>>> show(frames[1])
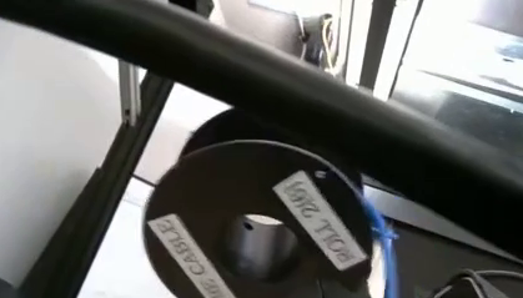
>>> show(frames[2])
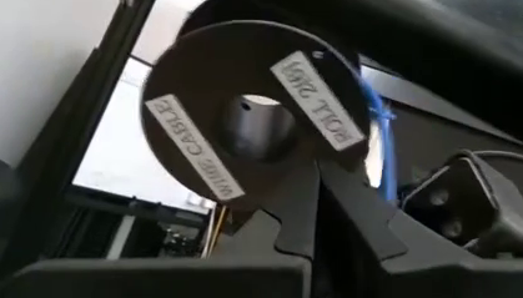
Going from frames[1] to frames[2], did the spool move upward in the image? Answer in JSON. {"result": "yes"}
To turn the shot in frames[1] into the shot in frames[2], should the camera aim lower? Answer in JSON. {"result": "yes"}
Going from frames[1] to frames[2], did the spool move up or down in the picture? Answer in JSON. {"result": "up"}
